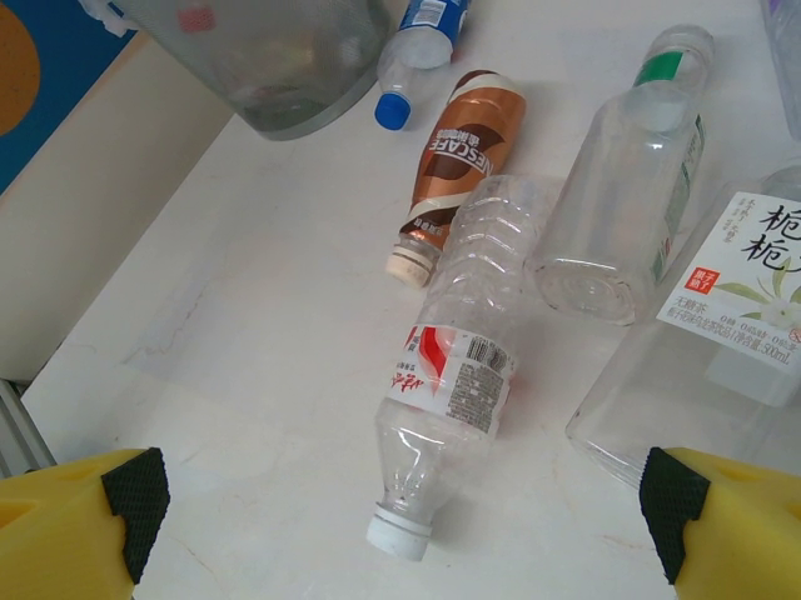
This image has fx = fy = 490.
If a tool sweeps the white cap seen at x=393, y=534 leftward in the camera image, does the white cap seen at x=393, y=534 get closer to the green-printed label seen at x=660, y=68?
No
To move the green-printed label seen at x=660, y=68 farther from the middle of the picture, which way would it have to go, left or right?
Right
